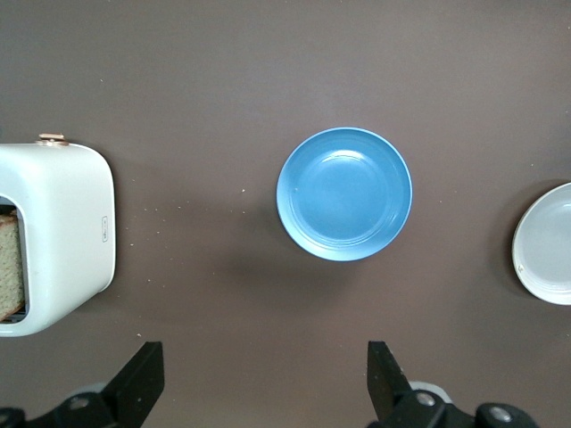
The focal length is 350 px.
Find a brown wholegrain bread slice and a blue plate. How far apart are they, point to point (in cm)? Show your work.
Brown wholegrain bread slice: at (11, 258), depth ≈ 37.8 cm
Blue plate: at (343, 183), depth ≈ 52.3 cm
Gap across the image ≈ 40.2 cm
Depth gap = 52.3 - 37.8 = 14.5 cm
Straight-line distance = √(gap across the image² + depth gap²) = √(40.2² + 14.5²) = 42.7 cm
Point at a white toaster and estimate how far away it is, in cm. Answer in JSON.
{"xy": [56, 182], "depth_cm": 39.5}
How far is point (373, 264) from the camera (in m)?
0.554
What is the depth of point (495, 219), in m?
0.537
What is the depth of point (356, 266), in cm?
55.5
